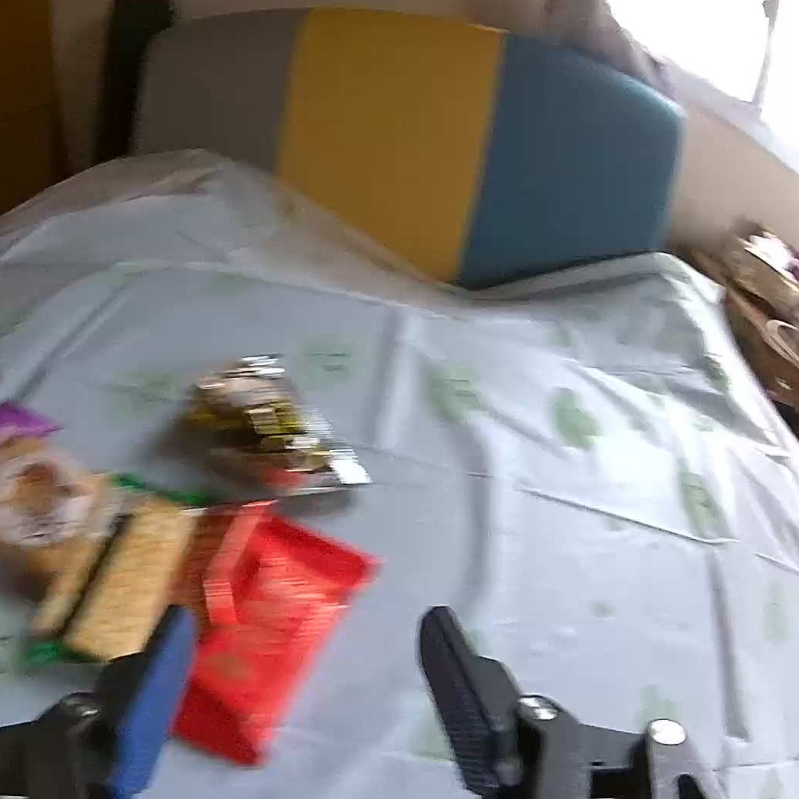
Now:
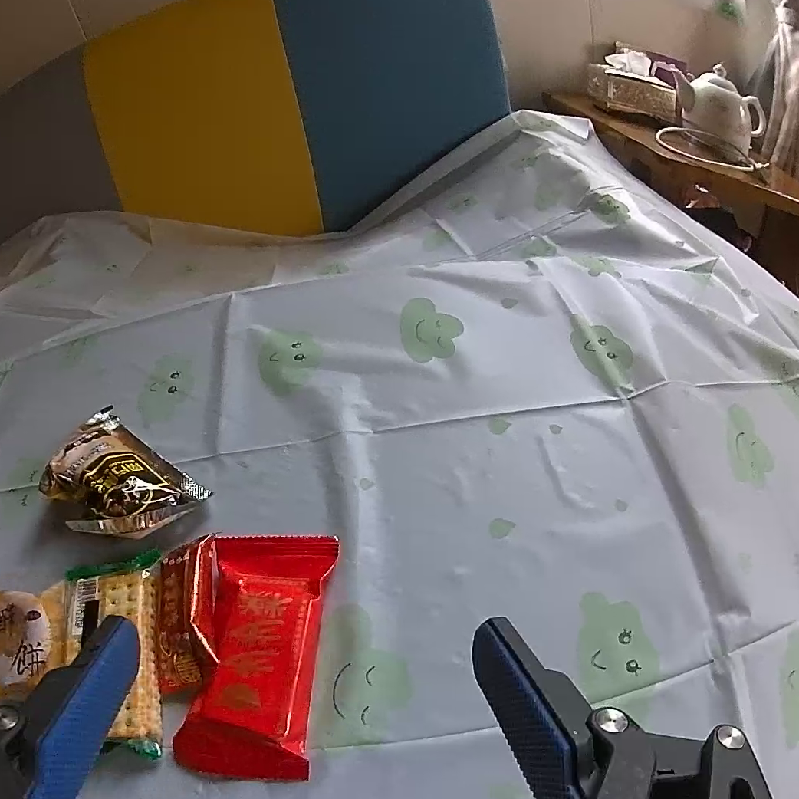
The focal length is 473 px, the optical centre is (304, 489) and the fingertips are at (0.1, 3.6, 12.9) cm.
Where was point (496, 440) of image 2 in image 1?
[609, 536]
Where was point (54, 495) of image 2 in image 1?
[197, 415]
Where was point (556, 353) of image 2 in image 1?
[663, 483]
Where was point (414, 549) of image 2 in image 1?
[535, 601]
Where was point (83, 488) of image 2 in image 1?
[234, 421]
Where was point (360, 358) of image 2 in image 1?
[513, 418]
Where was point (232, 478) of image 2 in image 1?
[388, 477]
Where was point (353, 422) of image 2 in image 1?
[502, 473]
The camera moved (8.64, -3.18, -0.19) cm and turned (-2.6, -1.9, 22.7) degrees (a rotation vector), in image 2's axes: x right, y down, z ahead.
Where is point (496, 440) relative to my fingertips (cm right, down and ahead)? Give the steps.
Same point in image 1: (609, 536)
Lens distortion: too large to triangulate
Depth by eye ~ 24.1 cm
Right of the camera ~ 10.4 cm
Down from the camera ~ -2.7 cm
Offset = (right, down, depth) - fingertips = (10.4, -2.7, 24.1) - (0.1, 3.6, 12.9) = (10.3, -6.3, 11.2) cm
Is that point where the fingertips would close? no
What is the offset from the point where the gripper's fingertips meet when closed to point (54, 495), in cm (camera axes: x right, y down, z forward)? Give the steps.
Same point in image 1: (197, 415)
Lens distortion: too large to triangulate
Depth by eye ~ 25.8 cm
Right of the camera ~ -15.2 cm
Down from the camera ~ 0.4 cm
Offset = (right, down, depth) - fingertips = (-15.2, 0.4, 25.8) - (0.1, 3.6, 12.9) = (-15.3, -3.2, 12.9) cm
Is that point where the fingertips would close? no
